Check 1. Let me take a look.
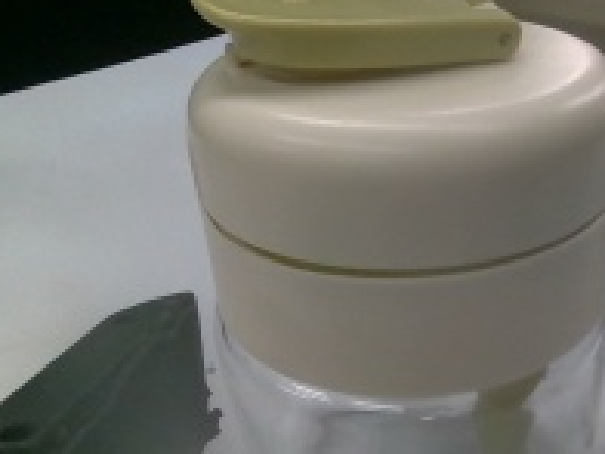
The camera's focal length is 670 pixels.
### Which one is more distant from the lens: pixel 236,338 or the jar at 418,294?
Pixel 236,338.

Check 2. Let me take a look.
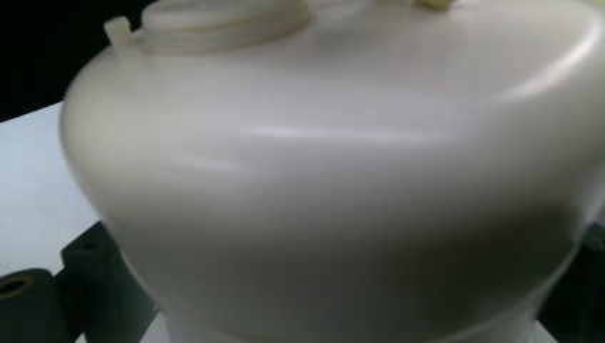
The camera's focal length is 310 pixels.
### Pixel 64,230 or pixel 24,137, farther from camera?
Pixel 24,137.

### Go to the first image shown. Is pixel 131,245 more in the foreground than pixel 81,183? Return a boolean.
True

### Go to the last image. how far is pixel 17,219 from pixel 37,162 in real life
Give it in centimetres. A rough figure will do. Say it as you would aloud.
Seven centimetres.

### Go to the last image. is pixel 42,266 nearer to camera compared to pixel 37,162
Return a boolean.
True

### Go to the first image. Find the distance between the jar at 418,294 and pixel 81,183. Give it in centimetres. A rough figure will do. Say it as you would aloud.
Thirty-two centimetres.

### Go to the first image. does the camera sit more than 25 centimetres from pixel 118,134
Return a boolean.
True

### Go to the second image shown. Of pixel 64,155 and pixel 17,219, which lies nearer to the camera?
Pixel 17,219.

